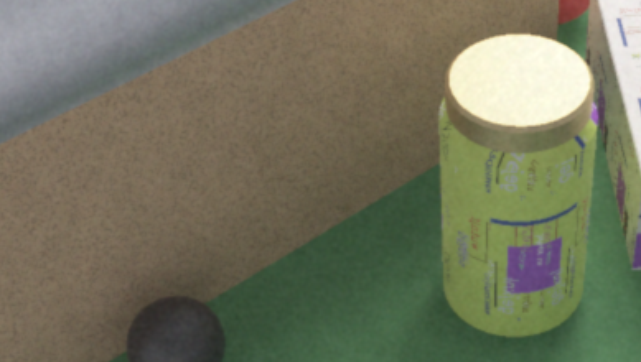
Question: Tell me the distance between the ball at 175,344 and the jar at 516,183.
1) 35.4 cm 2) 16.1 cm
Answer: 2

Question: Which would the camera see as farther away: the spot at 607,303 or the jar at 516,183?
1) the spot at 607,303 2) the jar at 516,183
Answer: 1

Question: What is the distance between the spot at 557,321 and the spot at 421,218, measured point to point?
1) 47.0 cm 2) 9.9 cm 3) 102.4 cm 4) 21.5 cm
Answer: 2

